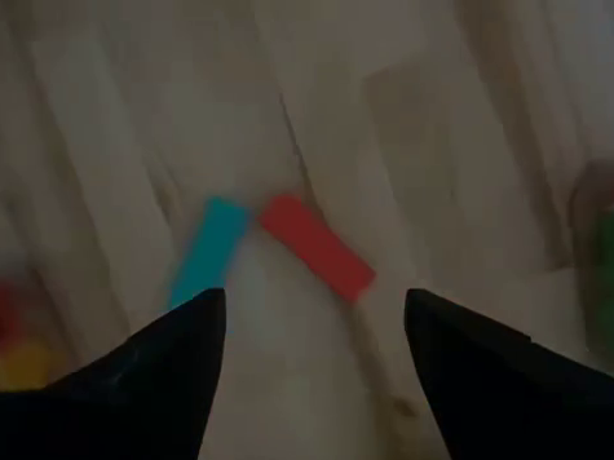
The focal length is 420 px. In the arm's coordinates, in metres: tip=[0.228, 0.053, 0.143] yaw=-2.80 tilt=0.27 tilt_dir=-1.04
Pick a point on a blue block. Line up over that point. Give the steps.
Blue block: pixel (202, 273)
Where the gripper would land: (309, 242)
Offset right in the image ≈ -0.063 m
Offset up in the image ≈ -0.018 m
Image right, in the arm's axes = (cos(yaw), sin(yaw)) = (cos(-2.80), sin(-2.80)) = (-0.942, -0.335)
Image up, in the arm's axes = (-sin(yaw), cos(yaw)) = (0.335, -0.942)
Move = offset right × image right + offset up × image up = -0.063 × (-0.942, -0.335) + (-0.018) × (0.335, -0.942) = (0.053, 0.038) m
Target = tip + move = (0.228, 0.053) + (0.053, 0.038) = (0.281, 0.091) m
Length of the move = √(0.053² + 0.038²) = 0.065 m
Lined up before moving (within 0.02 m)? 0.065 ≥ 0.02, so no
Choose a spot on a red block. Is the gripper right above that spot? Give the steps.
Red block: pixel (288, 219)
Where the gripper would land: (309, 242)
Offset right in the image ≈ -0.012 m
Offset up in the image ≈ 0.014 m
Image right, in the arm's axes = (cos(yaw), sin(yaw)) = (cos(-2.80), sin(-2.80)) = (-0.942, -0.335)
Image up, in the arm's axes = (-sin(yaw), cos(yaw)) = (0.335, -0.942)
Move = offset right × image right + offset up × image up = -0.012 × (-0.942, -0.335) + 0.014 × (0.335, -0.942) = (0.016, -0.009) m
Target = tip + move = (0.228, 0.053) + (0.016, -0.009) = (0.244, 0.044) m
Length of the move = √(0.016² + (-0.009)²) = 0.018 m
Lined up (within 0.02 m)? 0.018 < 0.02, so yes
